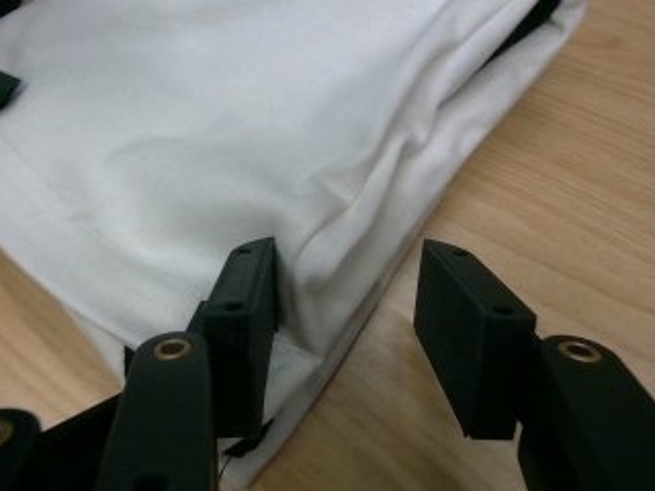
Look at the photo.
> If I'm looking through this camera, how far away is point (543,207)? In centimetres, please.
13.4
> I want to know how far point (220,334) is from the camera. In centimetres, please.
7.0
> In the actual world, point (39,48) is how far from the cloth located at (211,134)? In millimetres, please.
79
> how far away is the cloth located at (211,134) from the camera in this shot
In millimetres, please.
113
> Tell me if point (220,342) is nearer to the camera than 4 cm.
no
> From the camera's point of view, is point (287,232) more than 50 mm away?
yes
